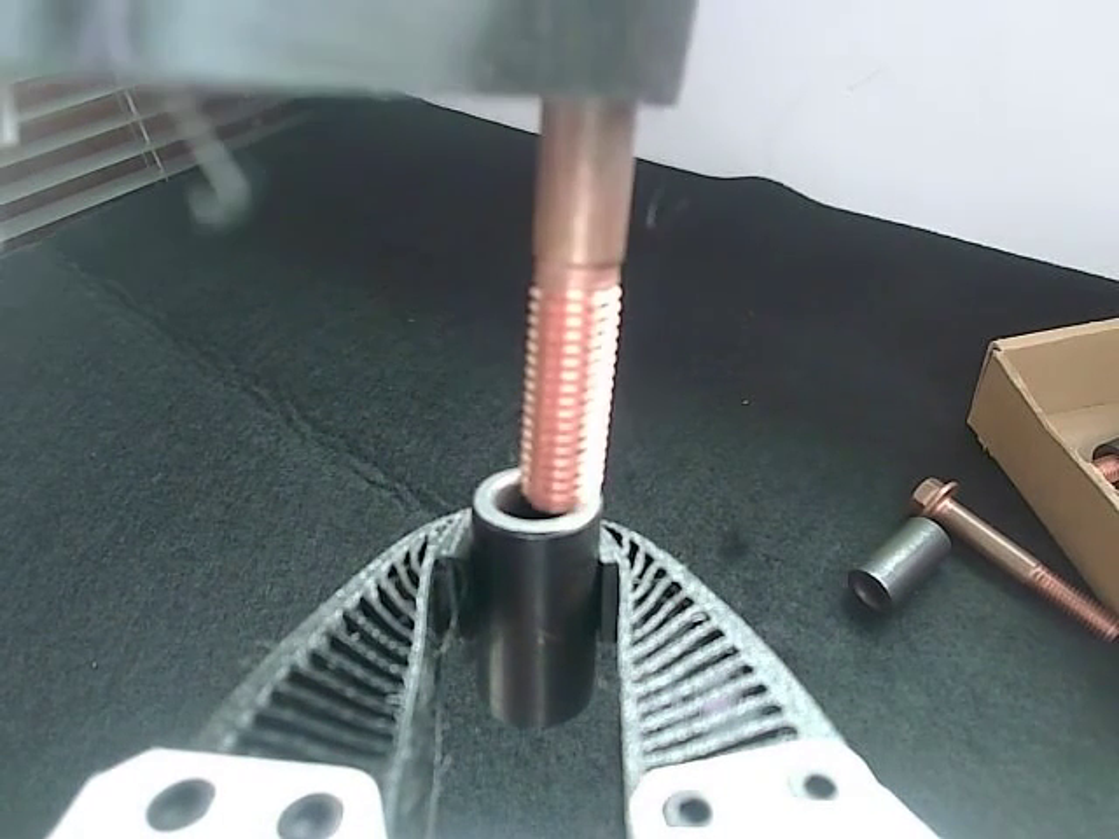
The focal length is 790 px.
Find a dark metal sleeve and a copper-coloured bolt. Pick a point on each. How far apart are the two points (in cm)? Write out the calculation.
Dark metal sleeve: at (534, 567), depth ≈ 11.5 cm
Copper-coloured bolt: at (584, 170), depth ≈ 9.3 cm
Offset in the image plane ≈ 5.1 cm
Depth offset = 11.5 - 9.3 = 2.2 cm
Straight-line distance = sqrt(offset in the image plane^2 + depth offset^2) = sqrt(5.1^2 + 2.2^2) = 5.6 cm
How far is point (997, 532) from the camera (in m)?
0.280
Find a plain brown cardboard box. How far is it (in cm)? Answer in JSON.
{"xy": [1027, 367], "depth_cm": 30.5}
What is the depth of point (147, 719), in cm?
27.8
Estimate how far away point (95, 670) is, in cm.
29.5
